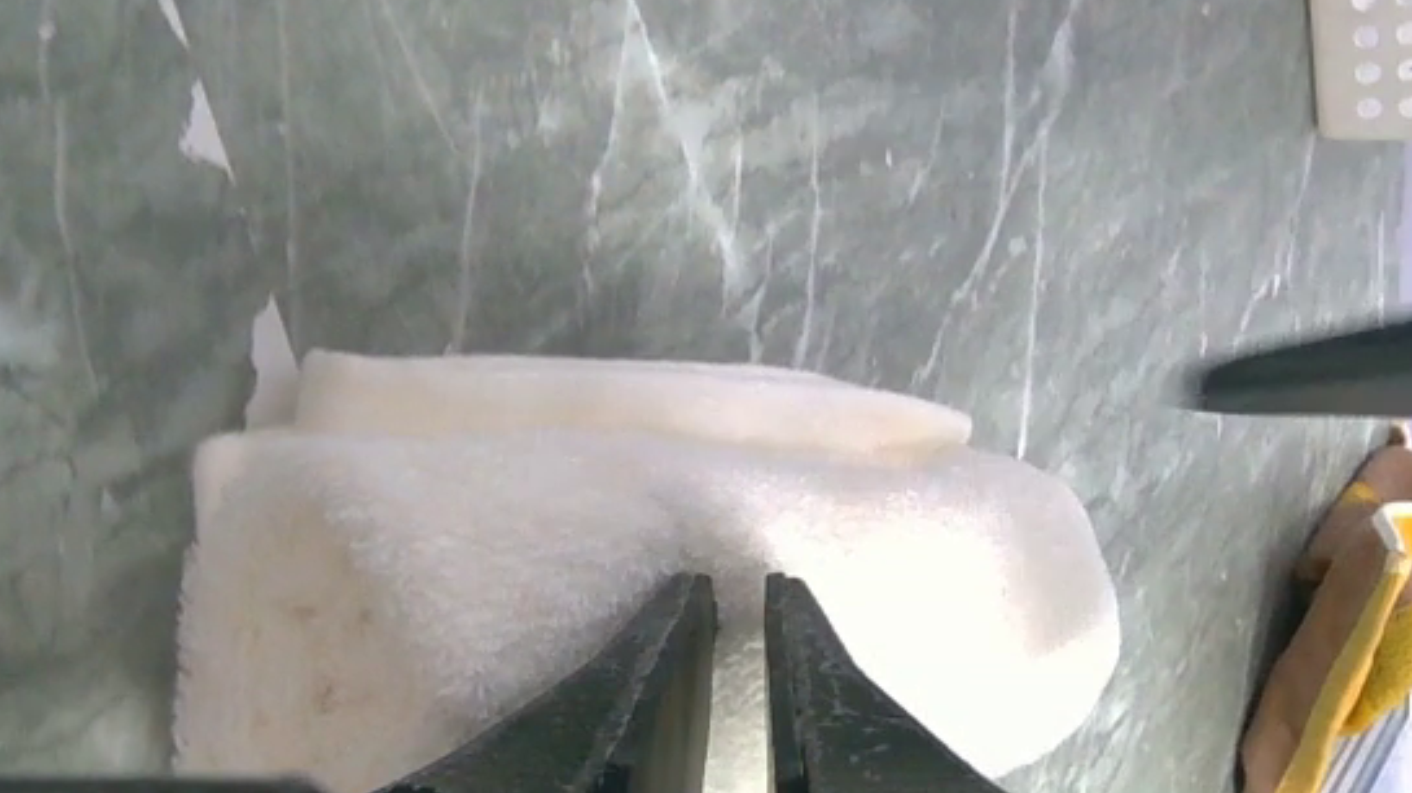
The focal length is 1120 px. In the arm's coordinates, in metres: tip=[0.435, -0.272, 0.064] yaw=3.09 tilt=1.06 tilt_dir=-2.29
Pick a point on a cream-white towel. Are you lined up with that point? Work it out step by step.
Cream-white towel: at (472, 496)
Where the gripper would land, going straight down: (731, 593)
Error right in the image ~ -0.031 m
Error up in the image ~ 0.014 m
Image right, in the arm's axes = (cos(yaw), sin(yaw)) = (cos(3.09), sin(3.09)) = (-0.999, 0.052)
Image up, in the arm's axes = (-sin(yaw), cos(yaw)) = (-0.052, -0.999)
Move = error right * image right + error up * image up = -0.031 * (-0.999, 0.052) + 0.014 * (-0.052, -0.999) = (0.030, -0.016) m
Goal = tip + move = (0.435, -0.272) + (0.030, -0.016) = (0.465, -0.288) m
Length of the move = sqrt(0.030**2 + (-0.016)**2) = 0.034 m
Lined up (within 0.02 m)? 0.034 >= 0.02, so no
